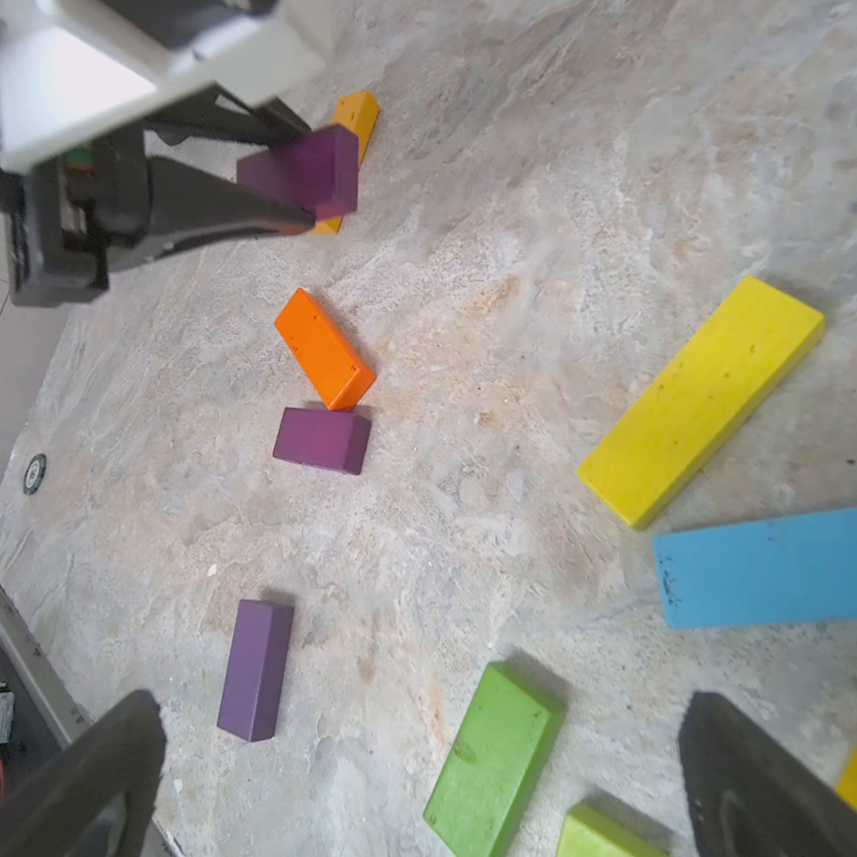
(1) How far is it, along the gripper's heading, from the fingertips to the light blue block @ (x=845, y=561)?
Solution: I'd say 0.059 metres.
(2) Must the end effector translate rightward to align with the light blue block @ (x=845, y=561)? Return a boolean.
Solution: True
